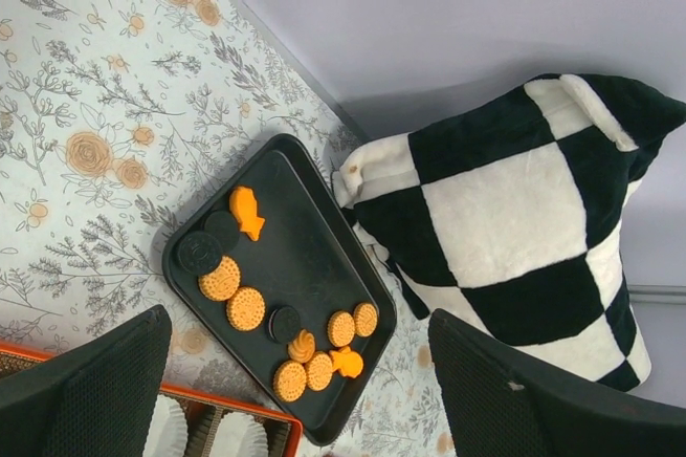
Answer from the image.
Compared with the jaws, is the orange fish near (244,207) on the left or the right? left
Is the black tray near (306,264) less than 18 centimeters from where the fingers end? no
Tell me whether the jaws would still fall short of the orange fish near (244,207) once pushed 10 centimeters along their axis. yes
